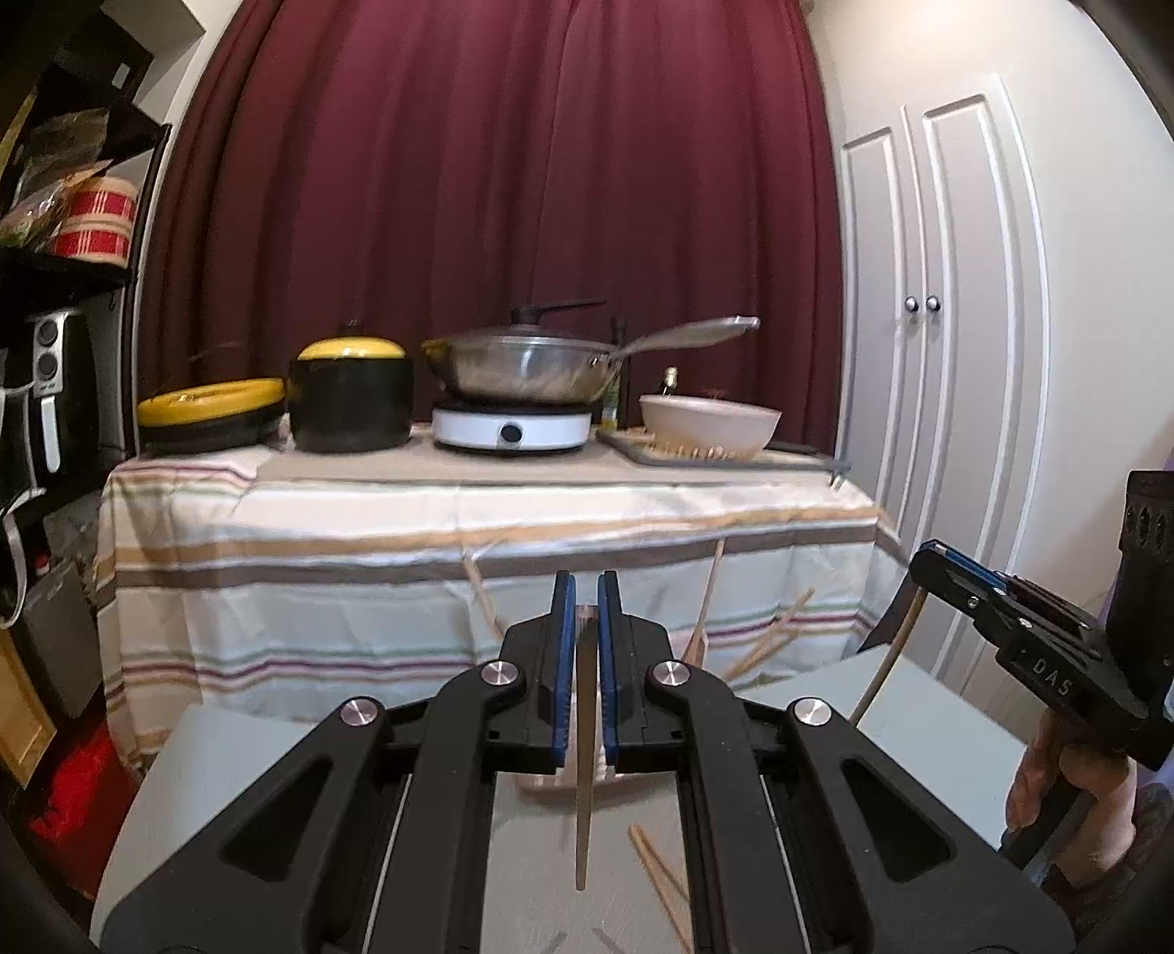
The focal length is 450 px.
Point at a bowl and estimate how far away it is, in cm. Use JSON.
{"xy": [715, 428], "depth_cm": 62.4}
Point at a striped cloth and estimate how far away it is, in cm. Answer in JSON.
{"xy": [254, 594], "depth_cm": 43.8}
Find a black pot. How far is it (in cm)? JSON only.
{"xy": [348, 385], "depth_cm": 57.2}
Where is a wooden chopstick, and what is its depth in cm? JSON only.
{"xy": [919, 597], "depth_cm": 16.8}
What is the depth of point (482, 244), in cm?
91.5
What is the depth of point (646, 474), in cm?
62.1
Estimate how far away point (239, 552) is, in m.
0.424
